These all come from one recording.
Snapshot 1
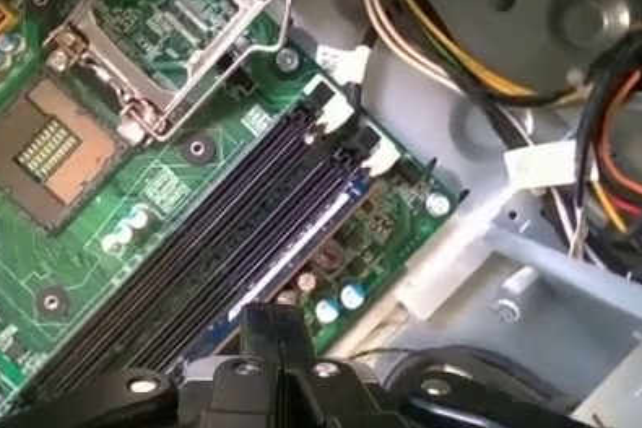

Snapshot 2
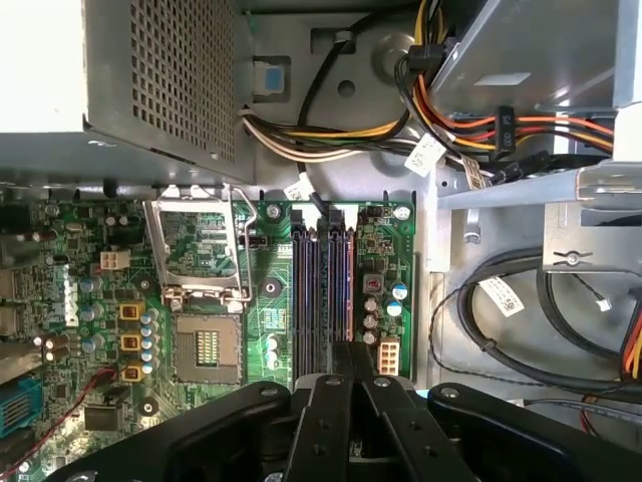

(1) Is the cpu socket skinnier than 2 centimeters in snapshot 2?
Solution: no
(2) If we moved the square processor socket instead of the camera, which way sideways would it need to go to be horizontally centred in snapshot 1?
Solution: right
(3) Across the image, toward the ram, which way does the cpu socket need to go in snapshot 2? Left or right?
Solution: right
